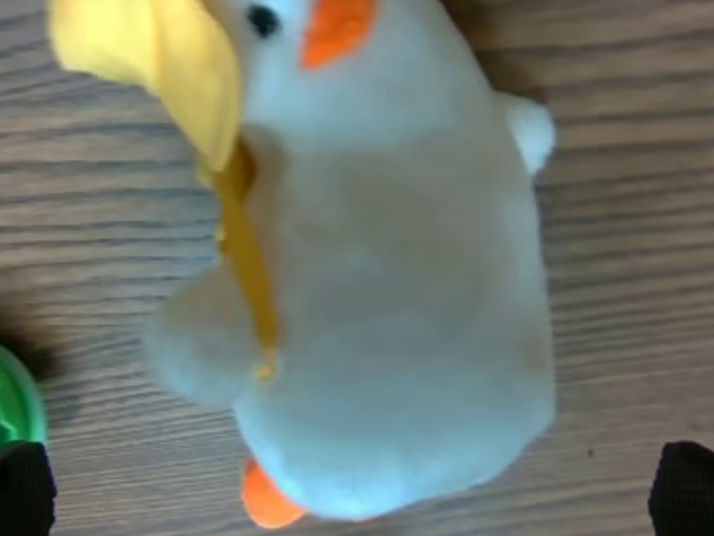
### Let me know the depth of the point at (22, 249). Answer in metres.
0.171 m

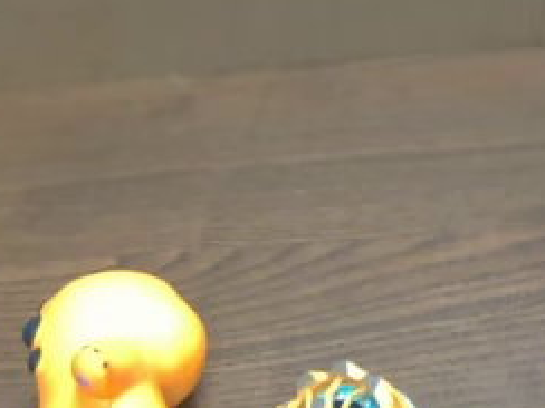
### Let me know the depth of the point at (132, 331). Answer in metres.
0.273 m

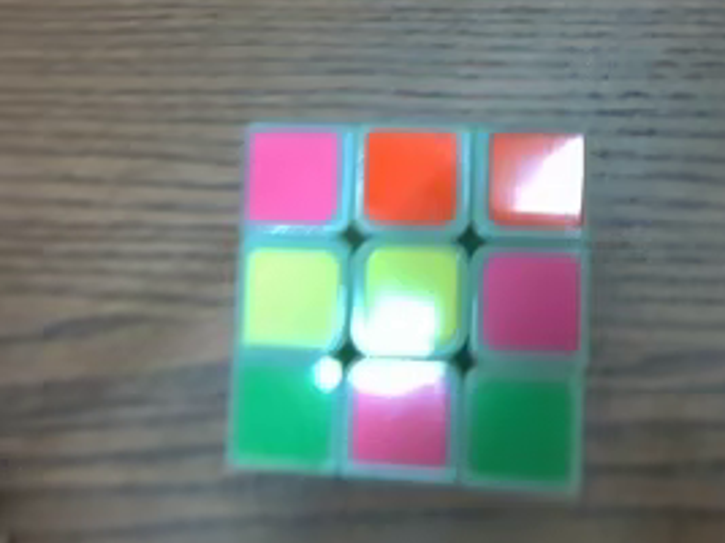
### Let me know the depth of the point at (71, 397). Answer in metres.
0.206 m

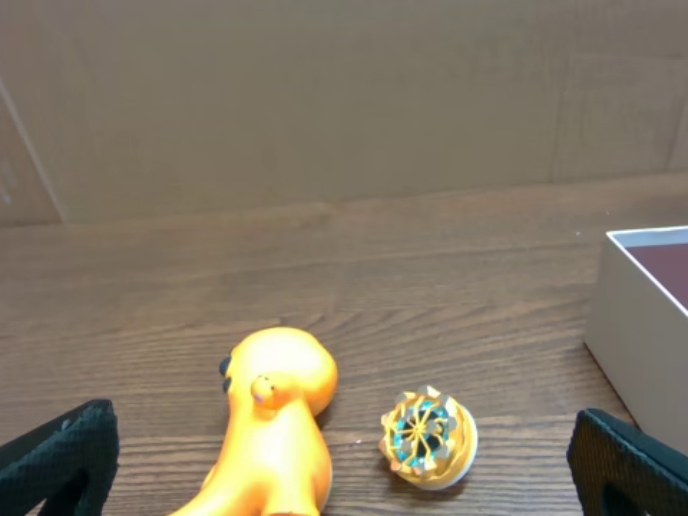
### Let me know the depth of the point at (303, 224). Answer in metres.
0.563 m

